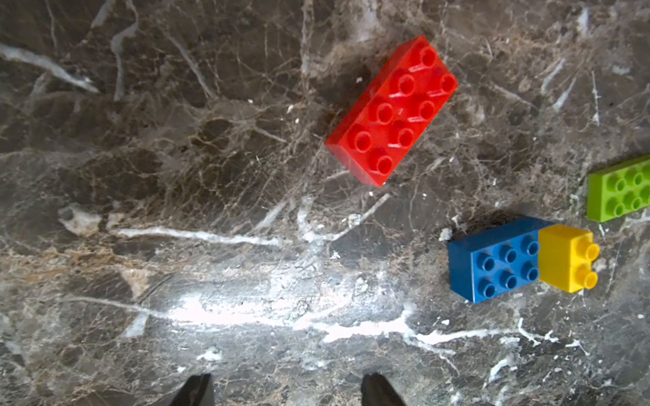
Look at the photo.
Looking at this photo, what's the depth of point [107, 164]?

about 13.3 cm

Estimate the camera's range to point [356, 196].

about 18.3 cm

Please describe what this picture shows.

Several colourful toy building bricks in red, blue, yellow and green lie on a dark, white-veined marble surface, with the tips of a gripper visible at the bottom edge.

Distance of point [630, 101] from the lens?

about 24.8 cm

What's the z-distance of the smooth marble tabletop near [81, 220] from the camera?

about 13.3 cm

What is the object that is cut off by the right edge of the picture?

A green toy building brick.

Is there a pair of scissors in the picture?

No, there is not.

